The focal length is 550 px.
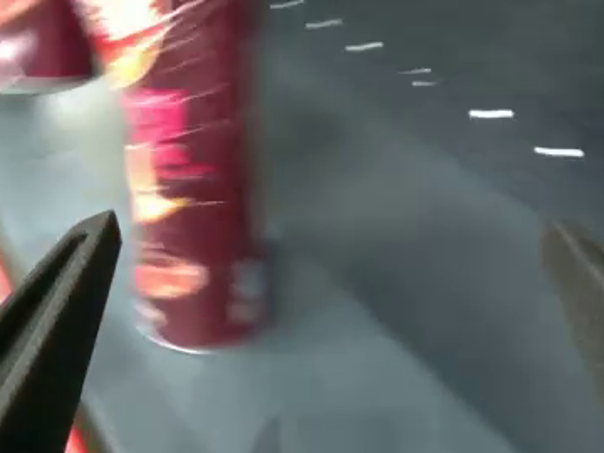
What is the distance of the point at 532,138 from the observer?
361 millimetres

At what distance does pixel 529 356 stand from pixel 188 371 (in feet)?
0.569

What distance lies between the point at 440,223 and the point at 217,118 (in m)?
0.199

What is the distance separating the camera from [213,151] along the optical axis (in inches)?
8.55

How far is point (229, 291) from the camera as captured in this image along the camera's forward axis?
0.259 metres

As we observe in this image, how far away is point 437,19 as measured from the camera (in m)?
0.393

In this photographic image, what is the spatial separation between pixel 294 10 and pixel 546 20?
250 millimetres

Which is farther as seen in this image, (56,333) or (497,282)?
(497,282)

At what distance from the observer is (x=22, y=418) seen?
0.075 metres

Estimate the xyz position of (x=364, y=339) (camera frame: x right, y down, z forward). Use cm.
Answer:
(3.3, 5.9, 28.5)

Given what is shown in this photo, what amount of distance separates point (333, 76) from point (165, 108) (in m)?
0.318

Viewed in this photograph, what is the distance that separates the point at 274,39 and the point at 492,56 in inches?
9.63

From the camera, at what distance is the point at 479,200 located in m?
0.384

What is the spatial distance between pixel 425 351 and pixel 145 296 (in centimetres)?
14.4

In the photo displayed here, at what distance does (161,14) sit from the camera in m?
0.184

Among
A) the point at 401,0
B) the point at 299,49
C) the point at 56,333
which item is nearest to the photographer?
the point at 56,333

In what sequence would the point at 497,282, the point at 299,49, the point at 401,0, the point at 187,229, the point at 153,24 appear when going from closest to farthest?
the point at 153,24 < the point at 187,229 < the point at 497,282 < the point at 401,0 < the point at 299,49

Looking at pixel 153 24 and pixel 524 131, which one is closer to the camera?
pixel 153 24

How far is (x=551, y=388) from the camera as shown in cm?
26.7

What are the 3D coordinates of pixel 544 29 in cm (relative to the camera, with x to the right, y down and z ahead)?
(14.5, -11.8, 33.3)

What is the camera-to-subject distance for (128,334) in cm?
27.8

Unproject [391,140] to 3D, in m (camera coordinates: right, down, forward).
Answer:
(0.072, -0.069, 0.445)
